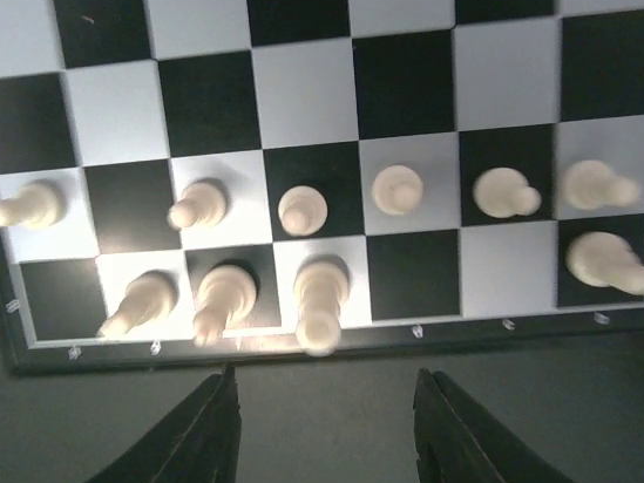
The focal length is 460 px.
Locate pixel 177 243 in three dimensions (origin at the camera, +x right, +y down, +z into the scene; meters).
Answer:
(-0.050, 0.001, 0.158)

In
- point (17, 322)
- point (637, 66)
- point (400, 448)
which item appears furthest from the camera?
point (400, 448)

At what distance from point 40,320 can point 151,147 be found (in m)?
0.079

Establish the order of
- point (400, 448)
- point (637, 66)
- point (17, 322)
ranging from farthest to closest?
point (400, 448) > point (17, 322) > point (637, 66)

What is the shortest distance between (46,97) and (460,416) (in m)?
0.157

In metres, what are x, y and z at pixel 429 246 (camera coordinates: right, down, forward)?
(0.036, 0.002, 0.155)

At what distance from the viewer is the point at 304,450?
19.3 cm

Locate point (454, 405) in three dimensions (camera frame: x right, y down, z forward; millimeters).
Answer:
(21, 26, 74)

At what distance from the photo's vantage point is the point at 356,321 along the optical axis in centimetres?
16.2

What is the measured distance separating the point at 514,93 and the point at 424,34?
0.034m

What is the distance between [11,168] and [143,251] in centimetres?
5.4

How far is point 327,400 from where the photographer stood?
0.187 metres

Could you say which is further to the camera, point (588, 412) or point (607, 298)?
point (588, 412)

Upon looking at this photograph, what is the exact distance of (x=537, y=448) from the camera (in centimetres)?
18.9

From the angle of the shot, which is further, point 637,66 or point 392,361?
point 392,361

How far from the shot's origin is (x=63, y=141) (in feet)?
0.499

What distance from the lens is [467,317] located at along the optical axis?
0.526 ft

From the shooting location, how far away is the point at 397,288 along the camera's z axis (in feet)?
0.521

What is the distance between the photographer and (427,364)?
18.1cm

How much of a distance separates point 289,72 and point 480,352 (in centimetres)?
11.6

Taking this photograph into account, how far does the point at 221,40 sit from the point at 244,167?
4.0 centimetres

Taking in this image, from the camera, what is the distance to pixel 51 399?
0.191m

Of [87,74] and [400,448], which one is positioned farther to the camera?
[400,448]
